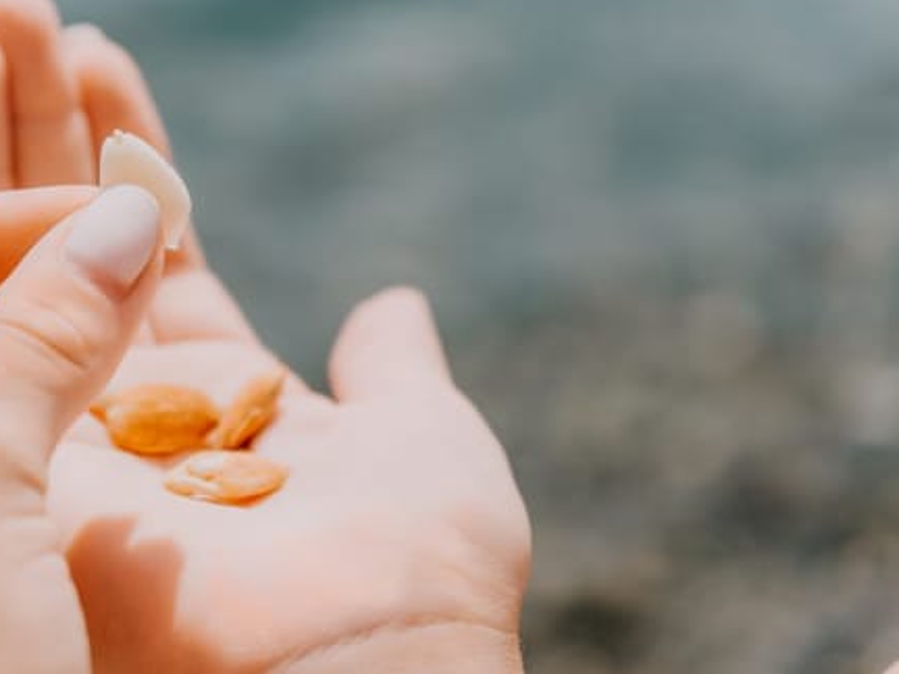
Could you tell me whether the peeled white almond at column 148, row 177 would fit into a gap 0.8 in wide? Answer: yep
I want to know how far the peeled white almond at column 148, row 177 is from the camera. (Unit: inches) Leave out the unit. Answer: 11.5
